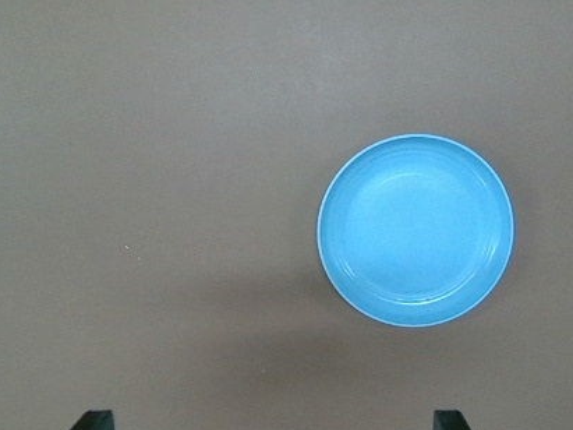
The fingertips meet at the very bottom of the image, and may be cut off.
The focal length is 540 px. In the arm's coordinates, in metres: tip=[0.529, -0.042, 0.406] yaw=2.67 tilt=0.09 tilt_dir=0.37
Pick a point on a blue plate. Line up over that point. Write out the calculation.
Blue plate: at (414, 218)
Where the gripper would land: (322, 220)
Gap right in the image ~ 0.094 m
Gap up in the image ~ -0.002 m
Image right, in the arm's axes = (cos(yaw), sin(yaw)) = (cos(2.67), sin(2.67)) = (-0.891, 0.454)
Image up, in the arm's axes = (-sin(yaw), cos(yaw)) = (-0.454, -0.891)
Move = gap right * image right + gap up * image up = 0.094 * (-0.891, 0.454) + (-0.002) * (-0.454, -0.891) = (-0.083, 0.044) m
Target = tip + move = (0.529, -0.042) + (-0.083, 0.044) = (0.446, 0.002) m
Length of the move = sqrt((-0.083)**2 + 0.044**2) = 0.094 m
Lined up to begin with (within 0.02 m)? 0.094 >= 0.02, so no
